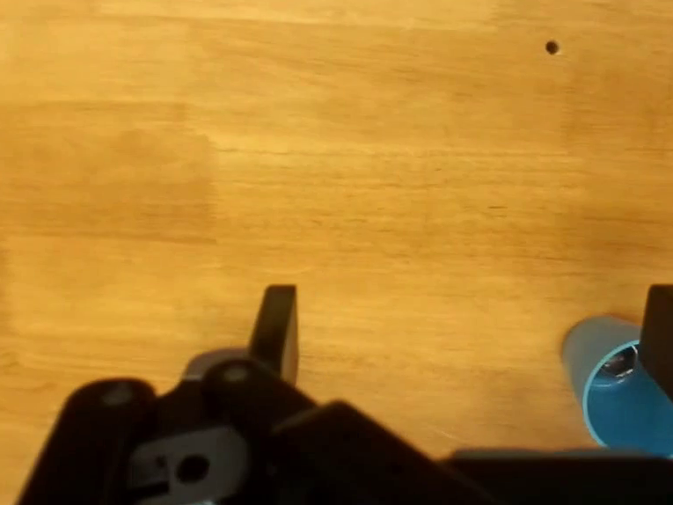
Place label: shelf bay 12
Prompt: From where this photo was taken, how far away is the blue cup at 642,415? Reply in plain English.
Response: Looking through the camera, the blue cup at 642,415 is about 15.8 inches away.

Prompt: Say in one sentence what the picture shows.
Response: A gripper's dark jaws are over a wooden surface with a blue cup at the lower right.

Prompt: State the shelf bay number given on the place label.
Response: Bay 12

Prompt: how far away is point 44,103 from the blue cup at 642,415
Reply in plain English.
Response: In the real scene, the blue cup at 642,415 and point 44,103 are separated by 17.5 inches, point to point.

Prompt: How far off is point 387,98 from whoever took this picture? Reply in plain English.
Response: The range from the camera to point 387,98 is 17.0 inches.

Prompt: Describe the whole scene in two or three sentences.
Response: A wooden surface with a warm, yellowish grain fills most of the view, with a small dark round spot near the top right. A blue cup lies at the lower right with something shiny inside it. Dark gripper parts reach in along the bottom and right edges.

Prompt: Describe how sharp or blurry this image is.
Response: Somewhat soft and blurry

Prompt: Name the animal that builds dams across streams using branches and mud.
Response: The beaver

